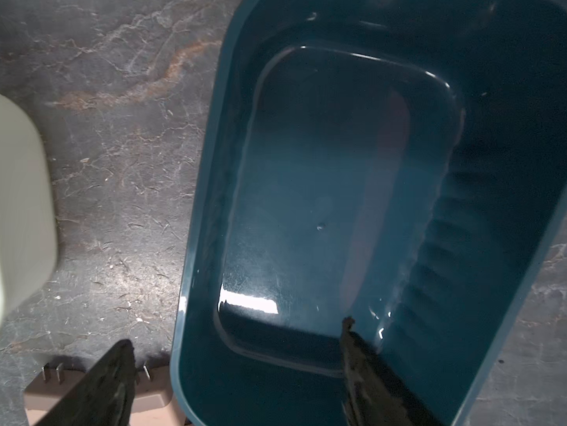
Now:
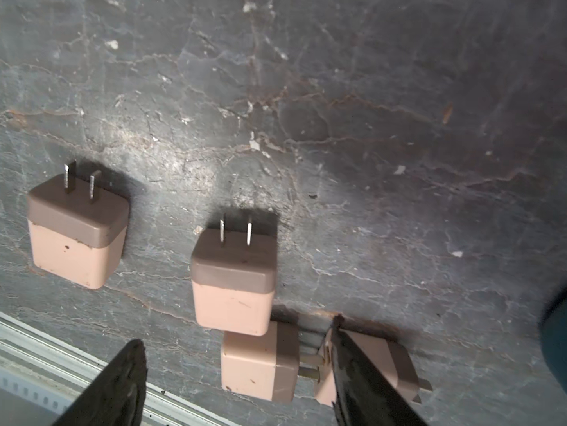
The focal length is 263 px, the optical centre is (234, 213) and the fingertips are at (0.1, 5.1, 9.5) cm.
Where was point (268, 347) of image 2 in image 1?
out of view
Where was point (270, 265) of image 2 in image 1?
[162, 388]
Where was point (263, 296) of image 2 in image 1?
[164, 408]
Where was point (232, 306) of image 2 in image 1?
[151, 422]
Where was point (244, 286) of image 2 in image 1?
[151, 406]
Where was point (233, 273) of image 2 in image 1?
[142, 400]
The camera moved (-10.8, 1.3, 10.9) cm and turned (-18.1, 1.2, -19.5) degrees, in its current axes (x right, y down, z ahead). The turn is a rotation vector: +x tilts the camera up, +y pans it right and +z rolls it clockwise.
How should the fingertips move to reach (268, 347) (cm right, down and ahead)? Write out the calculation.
Same point in image 1: out of view, so can't triangulate
Depth by eye ≈ 15.0 cm
Right of the camera ≈ 2.0 cm
Down from the camera ≈ 7.1 cm
From the fingertips = (right, down, depth) − fingertips = (2.0, 7.1, 15.0) − (0.1, 5.1, 9.5) = (1.9, 2.0, 5.5) cm
Between the fingers? no
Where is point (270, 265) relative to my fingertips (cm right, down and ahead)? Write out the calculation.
Same point in image 1: (162, 388)
Lens distortion: small
Corrected for the turn = (162, 388) rotated by (18.1, -1.2, 19.5) degrees = (130, 259)
Parallax in x = 130 − 270 = -140 px
Pixels from centre = 130 − 234 = -104 px
Depth = (focal length × move right − pixels from centre × move ahead) / parallax = (263 × (-10.8) − (-104) × 10.9) / (-140) = (-2840.4 − (-1133.6)) / (-140) = -1706.8 / (-140) = 12.2 cm
Right of the camera = (x − centre x) × depth / focal length = (270 − 234) × 12.2 / 263 = 1.7 cm
Down from the camera = (y − centre y) × depth / focal length = (265 − 213) × 12.2 / 263 = 2.4 cm
From the fingertips = (right, down, depth) − fingertips = (1.7, 2.4, 12.2) − (0.1, 5.1, 9.5) = (1.6, -2.7, 2.7) cm
Between the fingers? no
